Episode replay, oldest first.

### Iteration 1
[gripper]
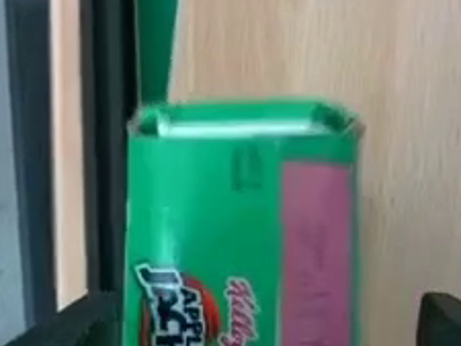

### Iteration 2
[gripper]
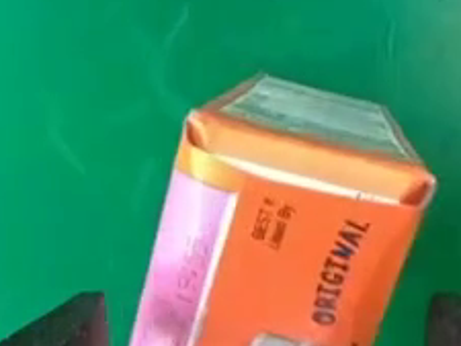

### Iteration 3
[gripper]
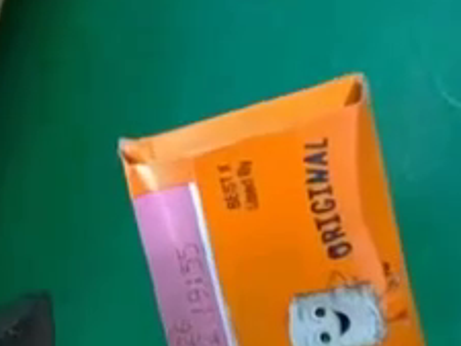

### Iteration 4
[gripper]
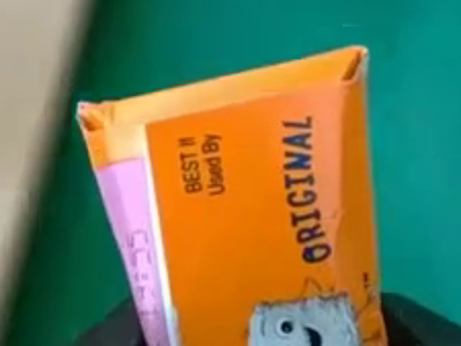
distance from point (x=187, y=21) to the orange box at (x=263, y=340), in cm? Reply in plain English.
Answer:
The actual distance between point (x=187, y=21) and the orange box at (x=263, y=340) is close to 20cm.
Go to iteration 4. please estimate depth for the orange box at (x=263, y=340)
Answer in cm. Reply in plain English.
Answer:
The distance from the camera to the orange box at (x=263, y=340) is 9cm.
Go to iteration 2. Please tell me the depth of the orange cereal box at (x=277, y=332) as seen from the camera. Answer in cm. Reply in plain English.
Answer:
The depth of the orange cereal box at (x=277, y=332) is 11cm.
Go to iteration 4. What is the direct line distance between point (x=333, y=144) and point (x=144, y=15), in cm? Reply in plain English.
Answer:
The actual distance between point (x=333, y=144) and point (x=144, y=15) is close to 20cm.
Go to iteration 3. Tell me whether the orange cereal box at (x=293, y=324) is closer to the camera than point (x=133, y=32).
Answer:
yes
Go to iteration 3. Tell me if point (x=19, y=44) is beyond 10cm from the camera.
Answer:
yes
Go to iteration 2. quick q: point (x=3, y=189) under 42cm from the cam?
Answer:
yes
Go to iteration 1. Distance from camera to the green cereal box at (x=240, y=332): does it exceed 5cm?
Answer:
yes
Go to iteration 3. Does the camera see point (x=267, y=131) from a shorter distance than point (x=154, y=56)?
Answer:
yes
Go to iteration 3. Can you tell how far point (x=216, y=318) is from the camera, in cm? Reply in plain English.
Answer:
Relative to the camera, point (x=216, y=318) sits at a depth of 11cm.
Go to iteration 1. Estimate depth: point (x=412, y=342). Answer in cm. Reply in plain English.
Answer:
Point (x=412, y=342) sits 22cm from the camera.
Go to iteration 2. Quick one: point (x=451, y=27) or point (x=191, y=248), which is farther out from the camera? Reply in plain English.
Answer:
Of point (x=191, y=248) and point (x=451, y=27), the one farther from the camera is point (x=451, y=27).
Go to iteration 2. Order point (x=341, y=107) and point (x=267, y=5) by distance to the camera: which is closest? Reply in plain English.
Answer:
Measured from the camera, the closer of point (x=341, y=107) and point (x=267, y=5) is point (x=341, y=107).
